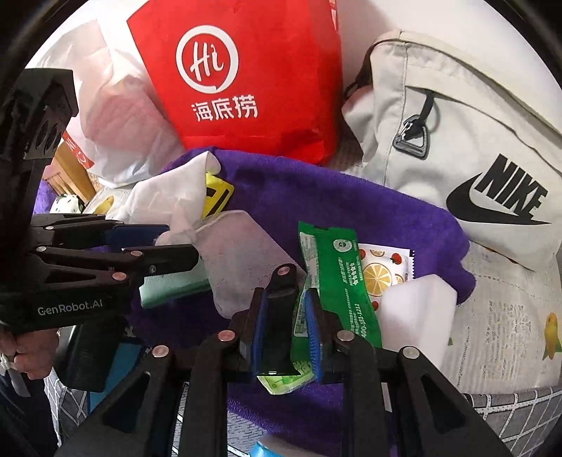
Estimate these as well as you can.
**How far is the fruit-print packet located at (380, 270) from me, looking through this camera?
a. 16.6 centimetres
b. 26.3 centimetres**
a

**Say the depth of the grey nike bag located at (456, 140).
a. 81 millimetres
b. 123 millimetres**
b

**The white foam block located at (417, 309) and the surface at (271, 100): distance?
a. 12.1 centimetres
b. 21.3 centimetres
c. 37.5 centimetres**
b

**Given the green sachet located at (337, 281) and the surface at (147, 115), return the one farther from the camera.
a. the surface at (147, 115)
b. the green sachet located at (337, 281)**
a

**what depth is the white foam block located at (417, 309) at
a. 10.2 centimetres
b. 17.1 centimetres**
a

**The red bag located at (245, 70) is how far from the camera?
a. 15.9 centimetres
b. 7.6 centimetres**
a

